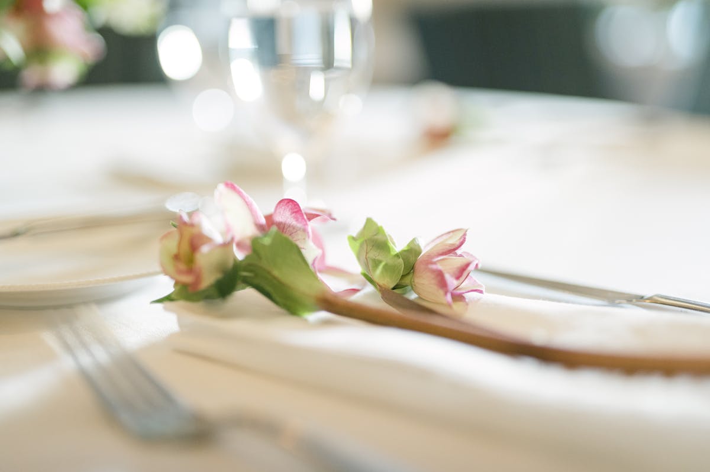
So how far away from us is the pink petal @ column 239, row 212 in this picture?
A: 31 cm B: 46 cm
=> A
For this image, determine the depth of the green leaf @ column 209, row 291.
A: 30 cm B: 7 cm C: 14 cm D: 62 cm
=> A
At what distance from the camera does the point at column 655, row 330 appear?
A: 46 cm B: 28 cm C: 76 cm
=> B
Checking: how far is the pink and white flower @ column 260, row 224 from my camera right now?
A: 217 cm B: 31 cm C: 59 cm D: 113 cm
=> B
